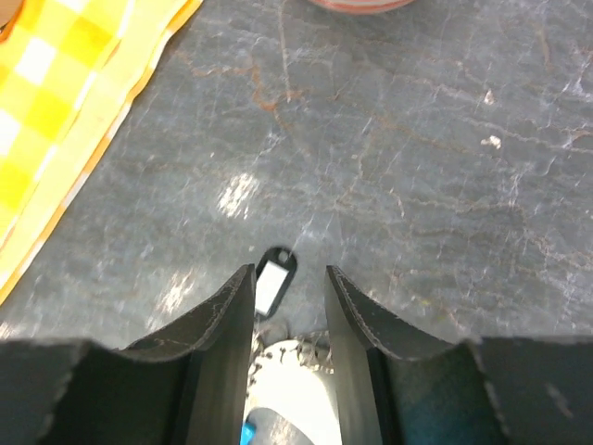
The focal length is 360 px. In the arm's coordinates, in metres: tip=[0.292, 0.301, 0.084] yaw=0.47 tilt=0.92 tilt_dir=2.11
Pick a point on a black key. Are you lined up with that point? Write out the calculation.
Black key: pixel (271, 283)
Where the gripper would land if lowered vertically: (302, 263)
Offset right in the picture ≈ -0.018 m
Offset up in the picture ≈ -0.012 m
Picture right, in the arm's axes = (cos(yaw), sin(yaw)) = (cos(0.47), sin(0.47)) = (0.892, 0.453)
Picture up, in the arm's axes = (-sin(yaw), cos(yaw)) = (-0.453, 0.892)
Move = offset right × picture right + offset up × picture up = -0.018 × (0.892, 0.453) + (-0.012) × (-0.453, 0.892) = (-0.011, -0.019) m
Goal = tip + move = (0.292, 0.301) + (-0.011, -0.019) = (0.281, 0.282) m
Length of the move = √((-0.011)² + (-0.019)²) = 0.022 m
Lined up (within 0.02 m)? 0.022 ≥ 0.02, so no
